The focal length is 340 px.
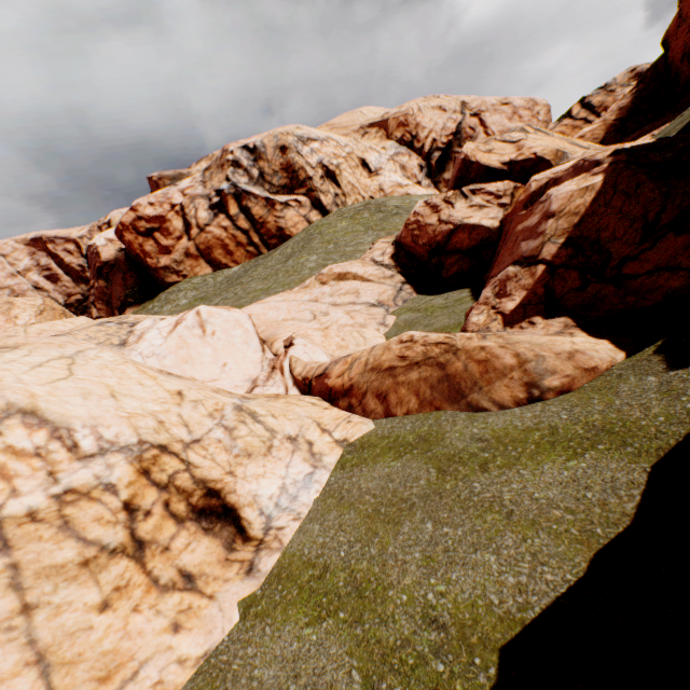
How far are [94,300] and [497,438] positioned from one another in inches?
2293

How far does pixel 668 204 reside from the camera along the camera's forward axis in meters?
8.52

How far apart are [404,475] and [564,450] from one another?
8.54 ft

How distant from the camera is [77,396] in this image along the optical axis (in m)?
5.81

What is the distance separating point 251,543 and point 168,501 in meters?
1.70

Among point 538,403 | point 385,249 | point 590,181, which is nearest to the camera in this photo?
point 538,403

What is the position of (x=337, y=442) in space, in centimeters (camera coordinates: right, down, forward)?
(-17, 231, 817)

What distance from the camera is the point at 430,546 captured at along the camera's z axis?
16.0 feet

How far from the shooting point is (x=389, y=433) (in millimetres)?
7770

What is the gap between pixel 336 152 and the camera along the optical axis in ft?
152

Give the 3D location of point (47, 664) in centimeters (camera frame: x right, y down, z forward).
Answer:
(-357, 384, 415)

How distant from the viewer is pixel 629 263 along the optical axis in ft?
27.3

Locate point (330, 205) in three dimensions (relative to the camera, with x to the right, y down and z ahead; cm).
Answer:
(-184, -1769, 4372)

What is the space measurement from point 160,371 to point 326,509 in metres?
5.27

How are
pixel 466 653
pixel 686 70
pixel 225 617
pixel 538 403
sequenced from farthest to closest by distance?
pixel 686 70 > pixel 538 403 > pixel 225 617 > pixel 466 653

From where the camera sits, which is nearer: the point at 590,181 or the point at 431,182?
the point at 590,181

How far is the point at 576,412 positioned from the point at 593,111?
218ft

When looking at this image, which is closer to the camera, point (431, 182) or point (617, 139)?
point (617, 139)

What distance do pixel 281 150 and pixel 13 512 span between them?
4668 cm

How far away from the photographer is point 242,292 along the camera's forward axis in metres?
26.8

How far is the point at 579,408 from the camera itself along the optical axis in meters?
5.84

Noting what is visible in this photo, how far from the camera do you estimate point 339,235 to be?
32.4 metres

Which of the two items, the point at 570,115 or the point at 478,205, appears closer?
the point at 478,205
